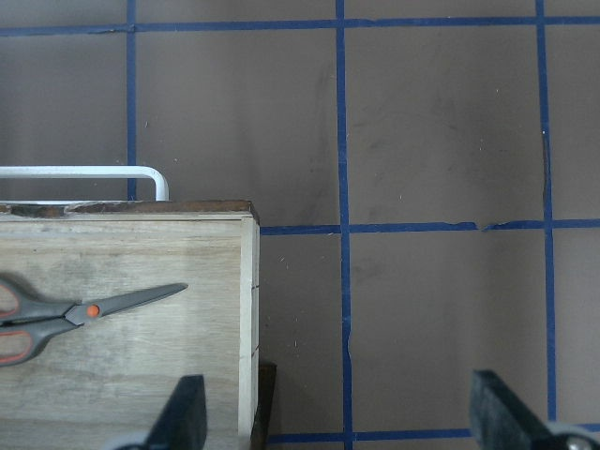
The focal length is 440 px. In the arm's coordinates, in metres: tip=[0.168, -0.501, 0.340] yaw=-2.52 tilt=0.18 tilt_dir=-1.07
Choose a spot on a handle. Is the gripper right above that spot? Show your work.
Handle: pixel (23, 341)
Spot straight below the gripper: (309, 299)
Offset right in the picture ≈ -0.252 m
Offset up in the picture ≈ -0.020 m
Picture right, in the arm's axes = (cos(yaw), sin(yaw)) = (cos(-2.52), sin(-2.52)) = (-0.813, -0.582)
Picture up, in the arm's axes = (-sin(yaw), cos(yaw)) = (0.582, -0.813)
Move = offset right * picture right + offset up * picture up = -0.252 * (-0.813, -0.582) + (-0.020) * (0.582, -0.813) = (0.193, 0.163) m
Target = tip + move = (0.168, -0.501) + (0.193, 0.163) = (0.361, -0.338) m
Length of the move = sqrt(0.193^2 + 0.163^2) = 0.253 m
Lined up (within 0.02 m)? 0.253 >= 0.02, so no
